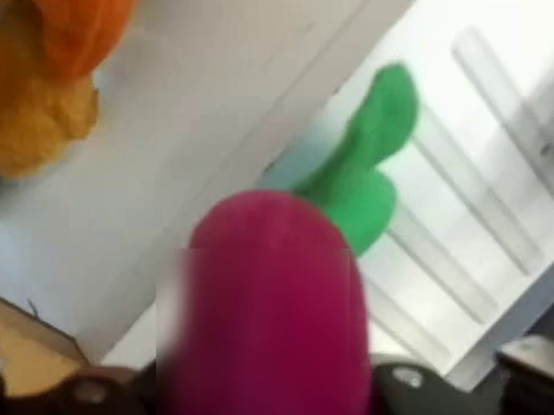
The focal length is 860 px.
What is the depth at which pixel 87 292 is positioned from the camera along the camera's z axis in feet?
0.649

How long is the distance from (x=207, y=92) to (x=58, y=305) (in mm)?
63

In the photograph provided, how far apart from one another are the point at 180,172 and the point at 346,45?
0.153 feet

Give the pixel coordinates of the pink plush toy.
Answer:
(274, 338)

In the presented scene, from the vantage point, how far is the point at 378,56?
0.619ft

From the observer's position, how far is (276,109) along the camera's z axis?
7.67 inches

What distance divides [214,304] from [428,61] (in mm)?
91

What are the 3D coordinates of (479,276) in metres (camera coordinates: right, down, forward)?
(0.054, 0.019, 0.247)

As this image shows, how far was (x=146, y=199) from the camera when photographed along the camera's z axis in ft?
0.671

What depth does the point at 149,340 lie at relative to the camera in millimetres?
186

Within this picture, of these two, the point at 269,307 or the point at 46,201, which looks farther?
the point at 46,201

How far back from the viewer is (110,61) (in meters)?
0.241

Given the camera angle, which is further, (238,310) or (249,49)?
(249,49)

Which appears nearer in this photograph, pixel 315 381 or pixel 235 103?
pixel 315 381

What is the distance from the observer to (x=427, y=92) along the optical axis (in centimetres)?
19.9

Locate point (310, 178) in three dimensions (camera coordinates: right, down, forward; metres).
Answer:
(0.007, -0.006, 0.191)

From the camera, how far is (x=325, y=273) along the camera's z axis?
13.5 centimetres

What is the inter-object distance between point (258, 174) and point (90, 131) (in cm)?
5.7
